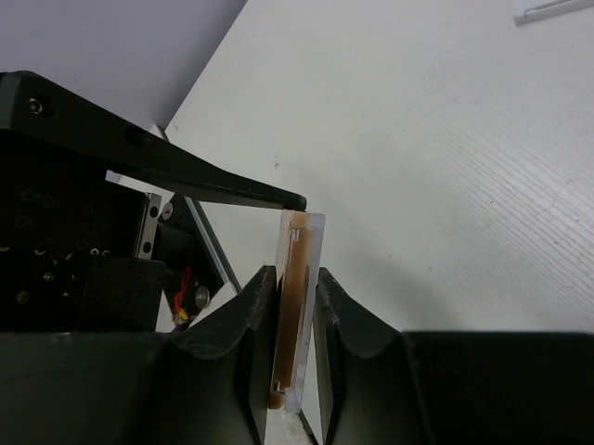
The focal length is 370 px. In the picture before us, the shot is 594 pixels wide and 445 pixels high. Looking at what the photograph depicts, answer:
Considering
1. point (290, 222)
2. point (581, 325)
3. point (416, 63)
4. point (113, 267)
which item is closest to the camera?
point (290, 222)

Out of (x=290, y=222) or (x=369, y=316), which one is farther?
(x=290, y=222)

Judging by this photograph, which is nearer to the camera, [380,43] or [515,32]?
[515,32]

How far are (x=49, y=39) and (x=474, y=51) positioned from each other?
56.3cm

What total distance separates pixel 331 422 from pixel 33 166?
136mm

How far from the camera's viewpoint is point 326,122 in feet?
1.40

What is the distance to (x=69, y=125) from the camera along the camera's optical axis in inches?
5.17

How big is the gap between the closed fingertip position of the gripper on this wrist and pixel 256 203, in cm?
4.5

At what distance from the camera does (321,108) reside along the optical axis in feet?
1.43

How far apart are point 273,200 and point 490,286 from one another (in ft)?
0.68

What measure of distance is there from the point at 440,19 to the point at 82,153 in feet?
1.18

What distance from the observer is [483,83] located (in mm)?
318

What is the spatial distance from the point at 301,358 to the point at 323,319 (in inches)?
1.50

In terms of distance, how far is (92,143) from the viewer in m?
0.14

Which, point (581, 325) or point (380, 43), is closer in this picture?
point (581, 325)

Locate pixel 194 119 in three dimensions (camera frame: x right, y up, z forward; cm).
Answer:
(-16.7, 17.1, 61.2)

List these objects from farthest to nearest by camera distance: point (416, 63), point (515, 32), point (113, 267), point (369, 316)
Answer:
point (416, 63) > point (515, 32) > point (113, 267) > point (369, 316)

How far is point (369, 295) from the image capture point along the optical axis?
34.8 cm

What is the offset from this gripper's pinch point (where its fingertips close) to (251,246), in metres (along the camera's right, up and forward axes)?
(-0.053, -0.011, 0.315)

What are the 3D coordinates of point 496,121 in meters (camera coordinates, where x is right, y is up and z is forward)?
(0.170, 0.084, 0.305)

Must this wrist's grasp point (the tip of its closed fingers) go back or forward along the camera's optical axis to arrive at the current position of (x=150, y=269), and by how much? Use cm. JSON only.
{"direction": "forward", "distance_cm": 4.2}

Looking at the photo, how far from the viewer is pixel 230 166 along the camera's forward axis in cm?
52.5

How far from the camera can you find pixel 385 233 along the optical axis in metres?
0.35

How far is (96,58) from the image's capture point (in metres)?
0.57

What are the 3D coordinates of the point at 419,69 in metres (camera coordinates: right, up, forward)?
(0.125, 0.151, 0.361)

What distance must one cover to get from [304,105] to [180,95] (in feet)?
1.08

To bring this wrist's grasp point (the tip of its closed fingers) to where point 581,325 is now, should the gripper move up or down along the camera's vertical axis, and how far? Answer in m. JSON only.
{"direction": "down", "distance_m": 0.050}
